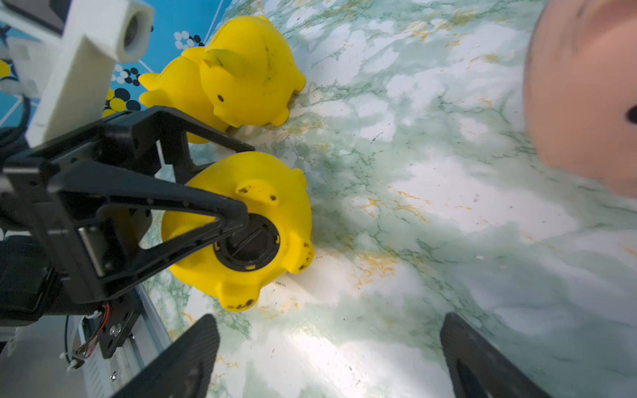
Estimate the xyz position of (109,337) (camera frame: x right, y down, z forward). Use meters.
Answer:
(-0.266, 0.165, 0.316)

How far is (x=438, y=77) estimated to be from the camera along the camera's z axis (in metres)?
0.216

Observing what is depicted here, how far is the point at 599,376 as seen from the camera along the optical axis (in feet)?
0.380

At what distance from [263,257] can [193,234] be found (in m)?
0.050

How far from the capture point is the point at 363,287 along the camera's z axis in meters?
0.186

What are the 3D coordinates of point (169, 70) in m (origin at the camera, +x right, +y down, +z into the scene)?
(-0.186, -0.151, 0.298)

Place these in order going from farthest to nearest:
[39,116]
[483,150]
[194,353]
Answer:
[483,150] → [39,116] → [194,353]

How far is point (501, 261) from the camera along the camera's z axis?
0.150m

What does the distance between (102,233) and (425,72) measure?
0.883ft

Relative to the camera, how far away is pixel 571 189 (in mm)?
144

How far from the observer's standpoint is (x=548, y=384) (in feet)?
0.405

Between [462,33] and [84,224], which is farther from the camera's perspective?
[462,33]

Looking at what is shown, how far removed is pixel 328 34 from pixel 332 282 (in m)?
0.307

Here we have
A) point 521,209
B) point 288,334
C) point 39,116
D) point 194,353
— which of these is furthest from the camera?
point 288,334

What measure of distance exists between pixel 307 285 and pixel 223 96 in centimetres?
20.2

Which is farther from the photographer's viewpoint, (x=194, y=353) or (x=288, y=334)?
(x=288, y=334)

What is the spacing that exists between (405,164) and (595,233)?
0.118 meters

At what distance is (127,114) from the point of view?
181mm

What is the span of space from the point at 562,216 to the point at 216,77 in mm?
302

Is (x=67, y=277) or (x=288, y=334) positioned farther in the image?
(x=288, y=334)

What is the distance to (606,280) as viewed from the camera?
0.408ft

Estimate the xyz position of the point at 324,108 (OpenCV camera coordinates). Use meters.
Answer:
(0.008, -0.100, 0.278)

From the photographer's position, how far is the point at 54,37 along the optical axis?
0.374 feet
